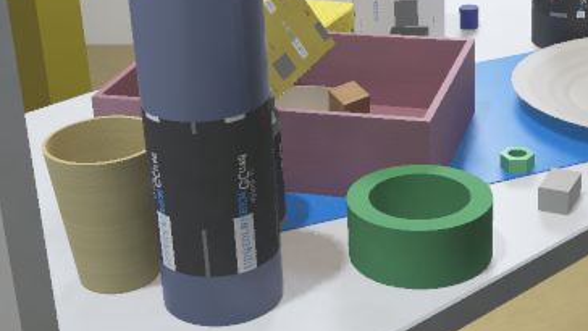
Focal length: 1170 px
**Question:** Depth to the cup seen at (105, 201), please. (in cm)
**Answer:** 82.3

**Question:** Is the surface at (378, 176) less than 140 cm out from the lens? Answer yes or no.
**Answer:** yes

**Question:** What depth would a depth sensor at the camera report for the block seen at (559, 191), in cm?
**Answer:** 93.1

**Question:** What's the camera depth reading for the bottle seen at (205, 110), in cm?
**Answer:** 75.0

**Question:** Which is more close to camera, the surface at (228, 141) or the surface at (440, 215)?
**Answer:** surface at (228, 141)

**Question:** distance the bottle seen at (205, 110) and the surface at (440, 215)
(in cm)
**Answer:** 25.3

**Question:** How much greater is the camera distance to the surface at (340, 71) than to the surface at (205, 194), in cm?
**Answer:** 37.5

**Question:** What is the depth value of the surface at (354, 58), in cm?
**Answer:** 114.0

